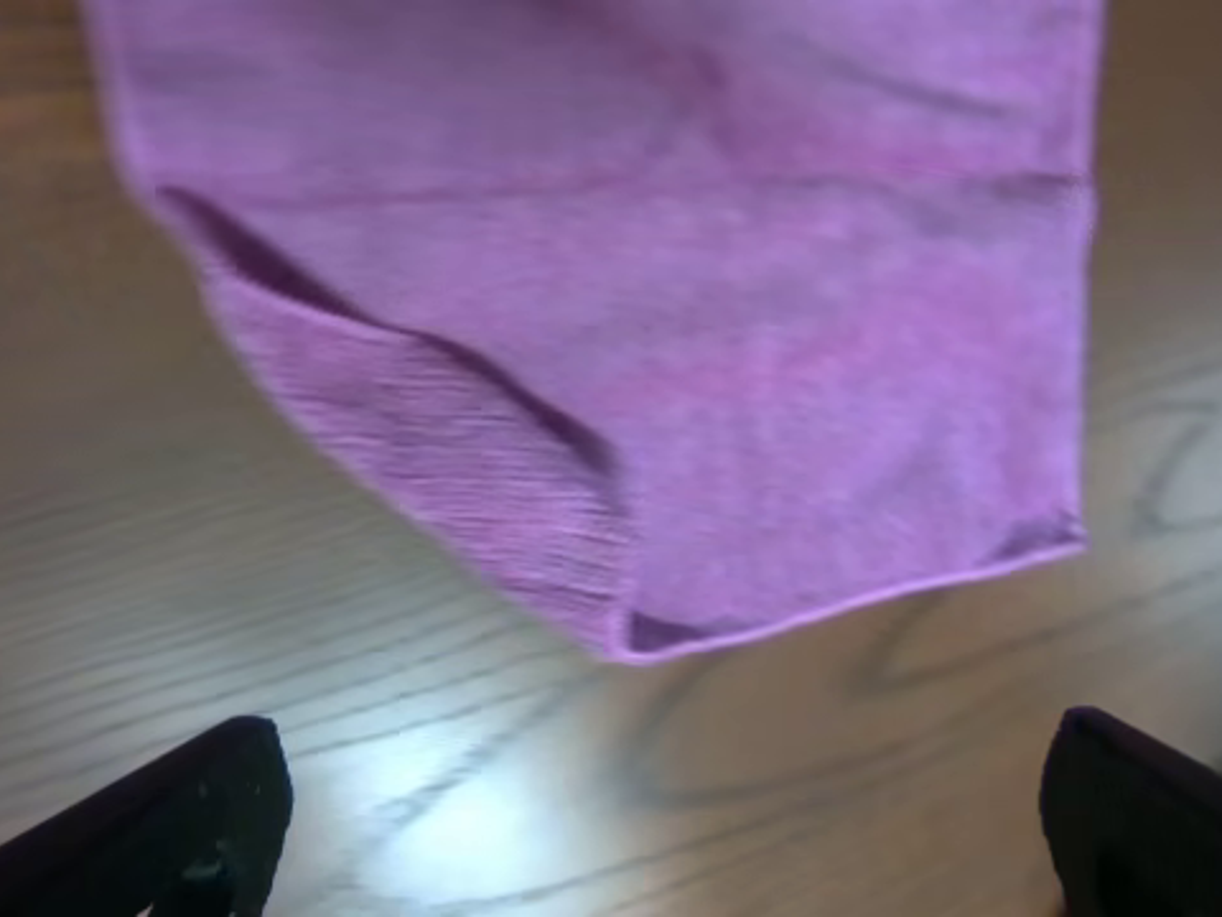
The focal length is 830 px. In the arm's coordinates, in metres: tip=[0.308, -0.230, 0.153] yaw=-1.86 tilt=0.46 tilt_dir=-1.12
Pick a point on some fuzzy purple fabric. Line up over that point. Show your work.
Fuzzy purple fabric: at (635, 253)
Going straight down, the gripper lands at: (458, 494)
Error right in the picture ≈ 0.055 m
Error up in the picture ≈ 0.073 m
Picture right, in the arm's axes = (cos(yaw), sin(yaw)) = (cos(-1.86), sin(-1.86)) = (-0.285, -0.958)
Picture up, in the arm's axes = (-sin(yaw), cos(yaw)) = (0.958, -0.285)
Move = error right × picture right + error up × picture up = 0.055 × (-0.285, -0.958) + 0.073 × (0.958, -0.285) = (0.054, -0.073) m
New position = tip + move = (0.308, -0.230) + (0.054, -0.073) = (0.362, -0.303) m
Length of the move = √(0.054² + (-0.073)²) = 0.091 m
Lined up already (within 0.02 m)? 0.091 ≥ 0.02, so no
